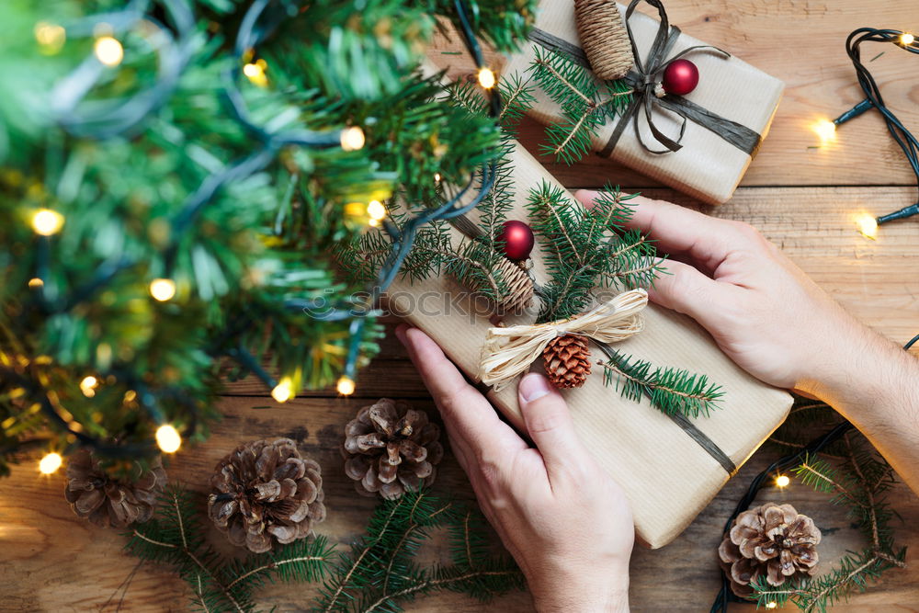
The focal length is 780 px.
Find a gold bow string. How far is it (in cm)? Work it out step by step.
Location: (538, 335)
Edge pixels: (479, 365), (646, 304)
Size in the image = √((646 - 479)² + (365 - 304)²) = 178 px
Physical size ≈ 9.5 cm
Depth = focal length · physical size / size in the image = 780 · 9.5 / 178 = 41.6 cm
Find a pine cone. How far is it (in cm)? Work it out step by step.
Location: (266, 494)
Edge pixels: (209, 511), (322, 479)
Size in the image = √((322 - 209)² + (511 - 479)²) = 117 px
Physical size ≈ 7.0 cm
Depth = focal length · physical size / size in the image = 780 · 7.0 / 117 = 46.7 cm
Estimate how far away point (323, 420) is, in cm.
51.4
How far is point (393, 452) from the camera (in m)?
0.47
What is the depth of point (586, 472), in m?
0.42
